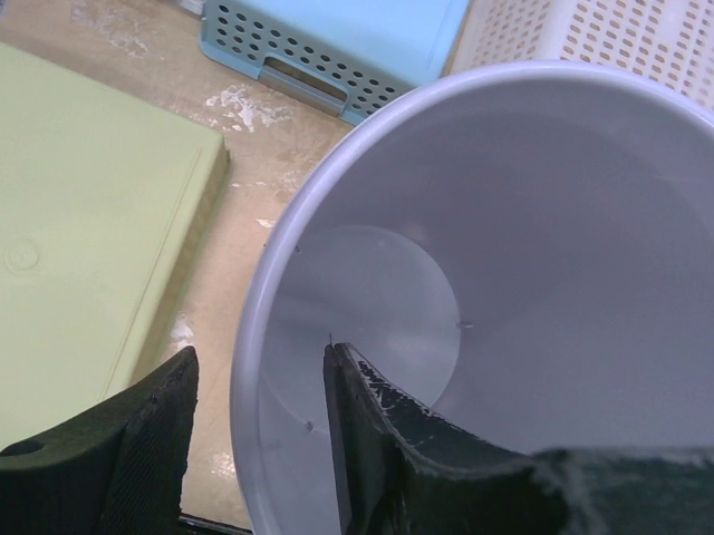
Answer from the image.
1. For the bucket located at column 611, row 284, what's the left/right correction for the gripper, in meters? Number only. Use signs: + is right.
+0.192
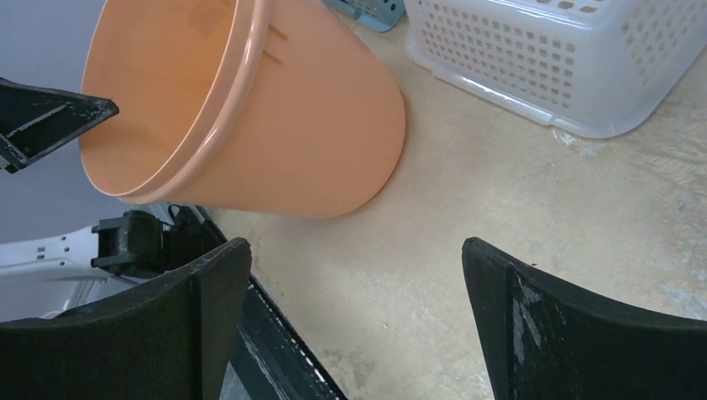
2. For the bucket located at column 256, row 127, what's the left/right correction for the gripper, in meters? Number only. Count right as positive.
-0.070
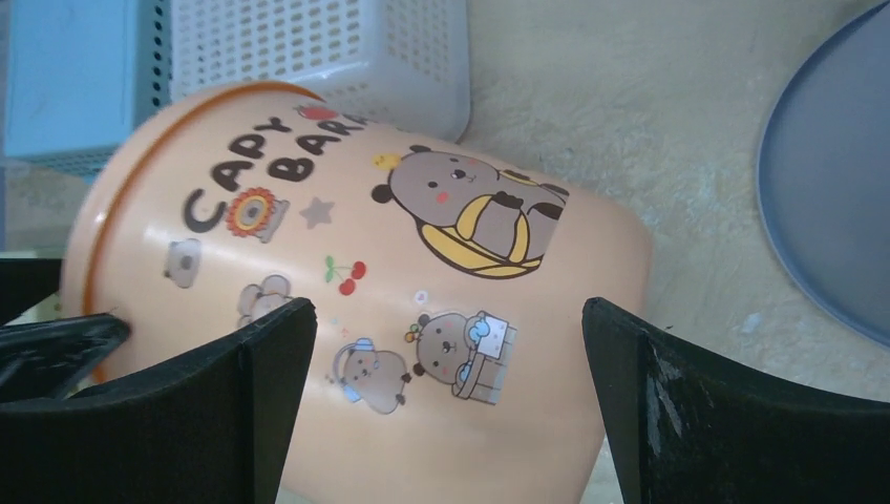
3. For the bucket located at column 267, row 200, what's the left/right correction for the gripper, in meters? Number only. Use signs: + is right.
-0.079
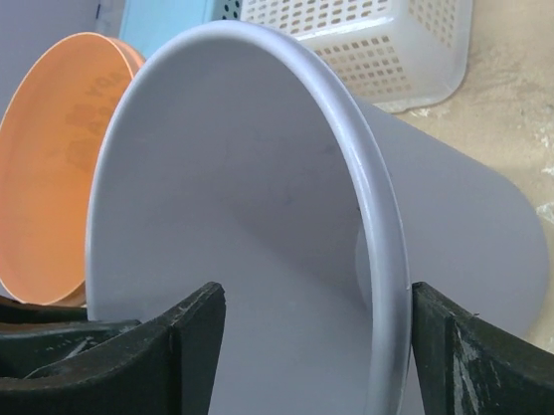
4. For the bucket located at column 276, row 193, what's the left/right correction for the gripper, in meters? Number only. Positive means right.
-0.030
